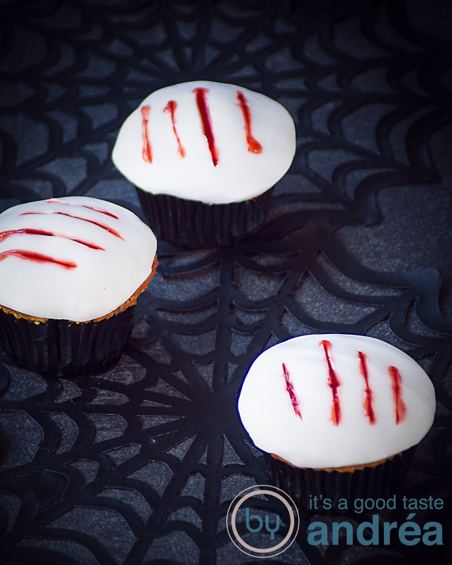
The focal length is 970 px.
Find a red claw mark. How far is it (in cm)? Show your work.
Location: (83, 219)
Edges: (22, 212), (124, 239)
Size in pixels = √((124 − 22)² + (239 − 212)²) = 106 px
Physical size ≈ 4.2 cm
Distance from the camera = focal length × physical size ÷ size in pixels = 970 × 4.2 ÷ 106 = 38.4 cm
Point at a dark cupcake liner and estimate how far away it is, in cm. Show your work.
Location: (338, 482)
Edges: (272, 483), (404, 478)
Size in pixels = √((404 − 272)² + (483 − 478)²) = 132 px
Physical size ≈ 4.7 cm
Distance from the camera = focal length × physical size ÷ size in pixels = 970 × 4.7 ÷ 132 = 34.5 cm
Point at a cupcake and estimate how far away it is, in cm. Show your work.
Location: (336, 417)
Edges: (238, 408), (430, 423)
Size in pixels = √((430 − 238)² + (423 − 408)²) = 193 px
Physical size ≈ 6.8 cm
Distance from the camera = focal length × physical size ÷ size in pixels = 970 × 6.8 ÷ 193 = 34.2 cm
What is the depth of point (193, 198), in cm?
42.1
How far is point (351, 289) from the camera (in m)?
0.434
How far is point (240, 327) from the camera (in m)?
0.423
